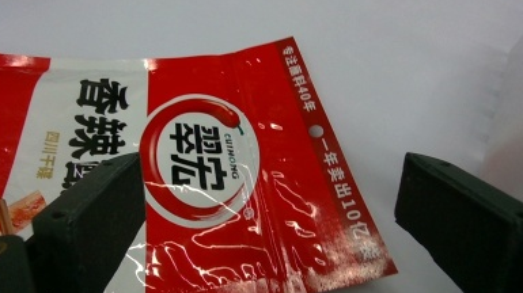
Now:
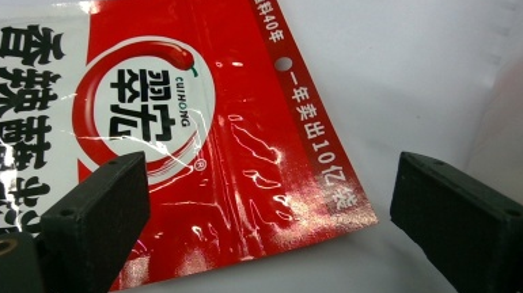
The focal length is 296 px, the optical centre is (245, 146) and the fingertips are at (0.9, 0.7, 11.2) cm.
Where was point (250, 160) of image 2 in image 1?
[291, 212]
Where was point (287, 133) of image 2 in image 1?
[320, 191]
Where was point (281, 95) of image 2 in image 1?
[315, 158]
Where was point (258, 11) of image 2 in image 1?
[293, 82]
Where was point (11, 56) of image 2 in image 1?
[87, 105]
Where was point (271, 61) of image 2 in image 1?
[305, 128]
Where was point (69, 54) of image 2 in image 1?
[133, 105]
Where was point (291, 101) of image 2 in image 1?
[323, 163]
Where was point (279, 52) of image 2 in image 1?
[312, 120]
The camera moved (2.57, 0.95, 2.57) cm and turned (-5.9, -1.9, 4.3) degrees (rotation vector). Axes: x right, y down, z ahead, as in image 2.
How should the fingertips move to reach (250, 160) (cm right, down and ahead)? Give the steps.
Same point in image 1: (291, 212)
Lens distortion: small
Without the rotation = (291, 212) rotated by (5.9, 1.9, -4.3) degrees = (304, 177)
Shift in x = 304 - 250 = 54 px
Pixels from centre = 304 - 245 = 59 px
Depth = (focal length * move right - pixels from centre * move ahead) / shift = (296 * 2.57 - 59 * 2.57) / 54 = (760.72 - 151.63) / 54 = 609.09 / 54 = 11.3 cm
Right of the camera = (x - centre x) * depth / focal length = (250 - 245) * 11.3 / 296 = 0.2 cm
Down from the camera = (y - centre y) * depth / focal length = (160 - 146) * 11.3 / 296 = 0.5 cm
From the fingertips = (right, down, depth) - fingertips = (0.2, 0.5, 11.3) - (0.9, 0.7, 11.2) = (-0.7, -0.2, 0.1) cm
Is that point where the fingertips would close? yes
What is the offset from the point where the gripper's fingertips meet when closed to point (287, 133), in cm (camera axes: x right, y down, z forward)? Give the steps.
Same point in image 1: (320, 191)
Lens distortion: small
Without the rotation = (320, 191) rotated by (5.9, 1.9, -4.3) degrees = (332, 154)
Shift in x = 332 - 287 = 45 px
Pixels from centre = 332 - 245 = 87 px
Depth = (focal length * move right - pixels from centre * move ahead) / shift = (296 * 2.57 - 87 * 2.57) / 45 = (760.72 - 223.59) / 45 = 537.13 / 45 = 11.9 cm
Right of the camera = (x - centre x) * depth / focal length = (287 - 245) * 11.9 / 296 = 1.7 cm
Down from the camera = (y - centre y) * depth / focal length = (133 - 146) * 11.9 / 296 = -0.5 cm
From the fingertips = (right, down, depth) - fingertips = (1.7, -0.5, 11.9) - (0.9, 0.7, 11.2) = (0.8, -1.2, 0.7) cm
Is that point where the fingertips would close? maybe
